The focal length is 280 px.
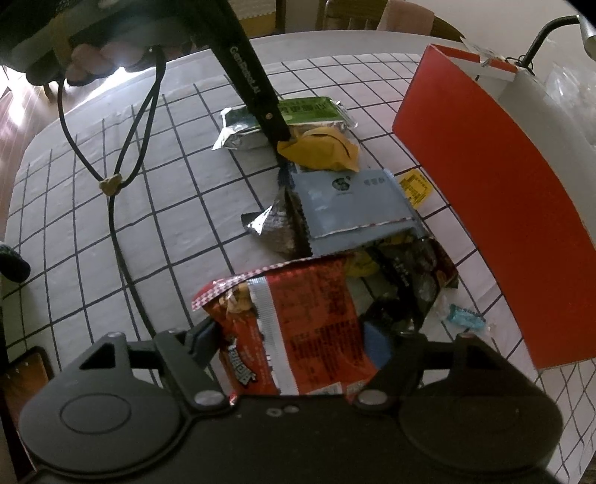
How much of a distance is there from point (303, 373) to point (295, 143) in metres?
0.14

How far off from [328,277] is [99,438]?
0.12 m

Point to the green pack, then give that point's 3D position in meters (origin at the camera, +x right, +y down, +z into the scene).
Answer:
(306,112), at (0.011, -0.124, 0.222)

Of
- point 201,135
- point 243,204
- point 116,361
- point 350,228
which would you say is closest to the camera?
point 116,361

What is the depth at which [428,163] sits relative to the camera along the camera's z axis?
0.23 meters

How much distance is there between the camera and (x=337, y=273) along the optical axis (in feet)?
0.44

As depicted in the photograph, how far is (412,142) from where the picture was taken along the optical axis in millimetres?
232

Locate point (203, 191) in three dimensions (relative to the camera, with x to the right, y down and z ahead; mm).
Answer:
(-69, -47, 203)

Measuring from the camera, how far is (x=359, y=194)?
17.0 cm

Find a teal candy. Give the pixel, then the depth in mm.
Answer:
(466, 318), 167 mm

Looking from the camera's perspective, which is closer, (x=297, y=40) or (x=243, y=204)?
(x=243, y=204)

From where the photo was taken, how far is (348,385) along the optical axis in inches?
4.59

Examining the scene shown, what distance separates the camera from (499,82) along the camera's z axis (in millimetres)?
220

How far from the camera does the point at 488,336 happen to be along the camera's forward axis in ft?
0.57

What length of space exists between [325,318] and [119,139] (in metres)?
0.26

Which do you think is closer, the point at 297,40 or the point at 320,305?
the point at 320,305

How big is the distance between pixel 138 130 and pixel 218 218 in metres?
0.14

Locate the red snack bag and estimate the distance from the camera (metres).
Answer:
(298, 328), 0.122 metres

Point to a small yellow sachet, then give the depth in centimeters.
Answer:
(415, 188), 20.9 centimeters

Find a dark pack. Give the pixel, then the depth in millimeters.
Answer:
(406, 283), 149 millimeters

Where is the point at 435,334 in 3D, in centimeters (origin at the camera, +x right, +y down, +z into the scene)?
(10.0, 5.7, 17.3)

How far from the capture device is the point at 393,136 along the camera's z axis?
250 millimetres
